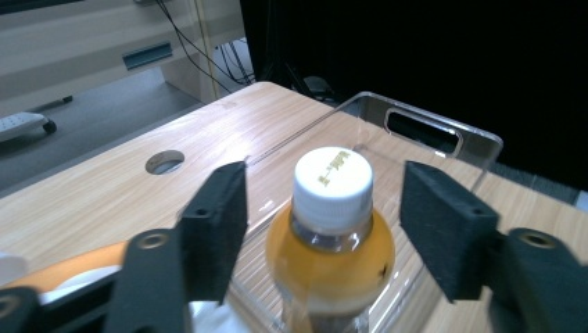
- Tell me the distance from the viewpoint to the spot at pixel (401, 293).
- The depth is 24.8 centimetres.
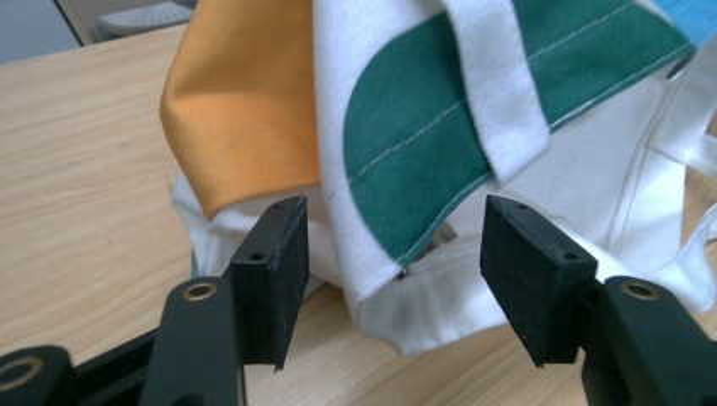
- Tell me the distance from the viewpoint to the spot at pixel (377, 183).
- The depth is 9.5 centimetres.
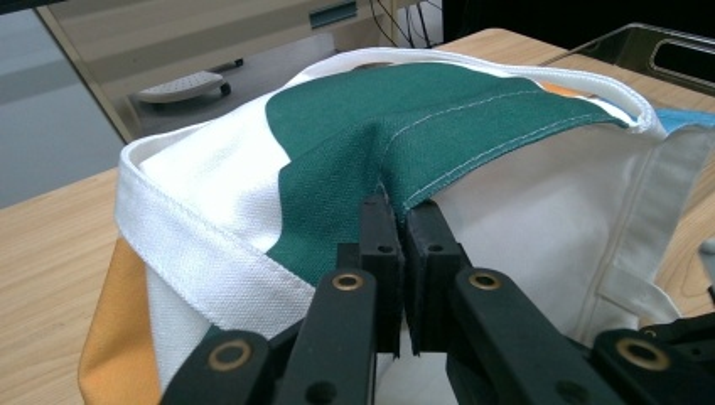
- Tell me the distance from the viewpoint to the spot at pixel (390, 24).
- The depth is 163.6 centimetres.
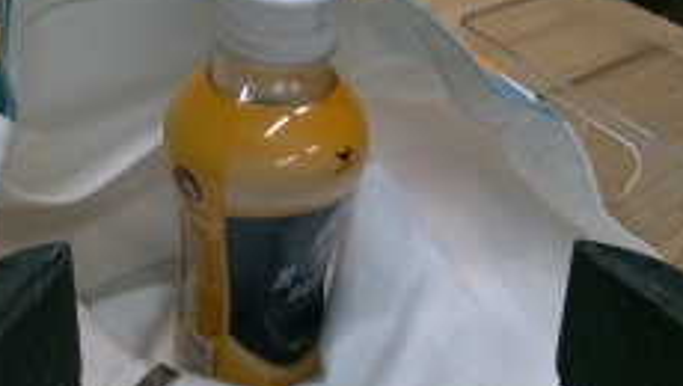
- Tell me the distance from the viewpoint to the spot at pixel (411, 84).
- The depth is 29.3 centimetres.
